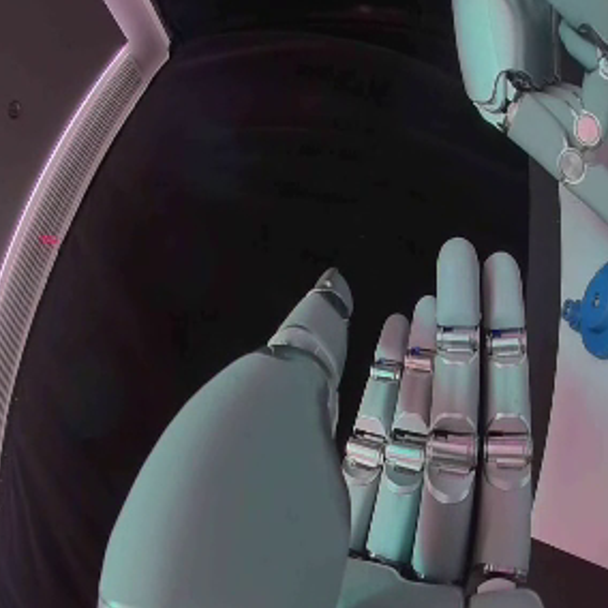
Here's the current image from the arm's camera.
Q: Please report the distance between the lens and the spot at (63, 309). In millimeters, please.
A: 879 millimeters
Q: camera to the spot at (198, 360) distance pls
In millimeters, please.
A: 653 millimeters
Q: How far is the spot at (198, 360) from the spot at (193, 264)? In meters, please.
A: 0.217 meters
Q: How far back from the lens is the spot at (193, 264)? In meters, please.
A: 0.747 meters
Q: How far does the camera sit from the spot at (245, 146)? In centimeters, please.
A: 84.7 centimeters
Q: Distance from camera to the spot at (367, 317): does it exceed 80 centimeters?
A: no
